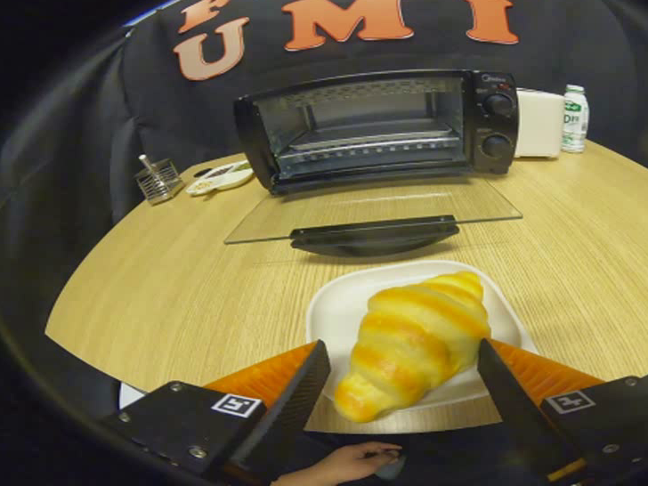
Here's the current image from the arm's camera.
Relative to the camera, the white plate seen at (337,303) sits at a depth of 23.4 centimeters.
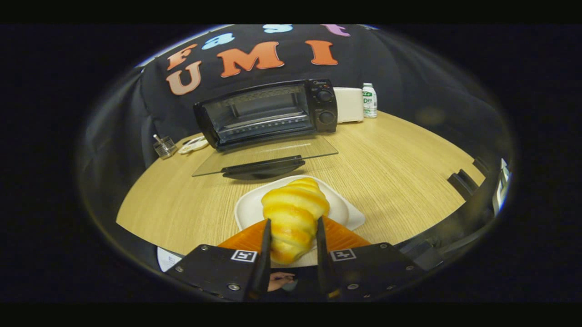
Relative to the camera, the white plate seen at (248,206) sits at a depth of 21.8 centimeters.
